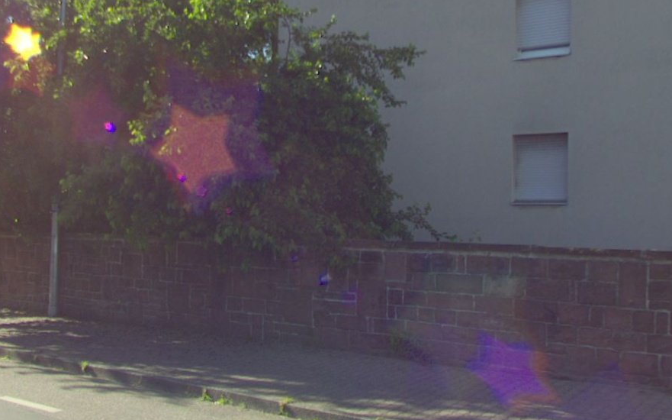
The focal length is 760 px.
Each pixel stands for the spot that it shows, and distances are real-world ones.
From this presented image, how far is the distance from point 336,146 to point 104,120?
400 cm

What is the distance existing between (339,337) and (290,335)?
813 mm

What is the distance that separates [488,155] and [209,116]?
706 centimetres

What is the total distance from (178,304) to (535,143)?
26.1 feet

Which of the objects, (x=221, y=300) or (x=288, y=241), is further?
(x=221, y=300)

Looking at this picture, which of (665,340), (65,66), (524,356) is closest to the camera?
(665,340)

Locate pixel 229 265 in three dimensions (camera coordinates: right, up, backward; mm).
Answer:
(-1530, -765, -10761)

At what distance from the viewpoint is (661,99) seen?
1421 cm

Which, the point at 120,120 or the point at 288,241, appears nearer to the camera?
the point at 288,241

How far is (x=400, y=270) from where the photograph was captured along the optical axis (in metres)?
9.33

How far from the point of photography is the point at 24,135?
12.4 metres

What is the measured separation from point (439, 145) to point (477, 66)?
5.64 feet

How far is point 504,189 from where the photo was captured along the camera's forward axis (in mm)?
15566

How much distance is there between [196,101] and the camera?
11.2m

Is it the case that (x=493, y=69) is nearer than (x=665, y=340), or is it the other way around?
(x=665, y=340)

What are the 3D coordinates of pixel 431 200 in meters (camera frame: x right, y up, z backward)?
(1.96, 0.18, -16.30)

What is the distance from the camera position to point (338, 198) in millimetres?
11114

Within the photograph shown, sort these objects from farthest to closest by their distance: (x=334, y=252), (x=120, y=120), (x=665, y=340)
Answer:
(x=120, y=120)
(x=334, y=252)
(x=665, y=340)

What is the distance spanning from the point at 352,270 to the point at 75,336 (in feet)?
14.8

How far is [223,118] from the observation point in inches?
427

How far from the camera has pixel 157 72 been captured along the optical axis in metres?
12.6

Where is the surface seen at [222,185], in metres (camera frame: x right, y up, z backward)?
(-1.51, 0.31, -9.98)

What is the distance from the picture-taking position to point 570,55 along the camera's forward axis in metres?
15.0
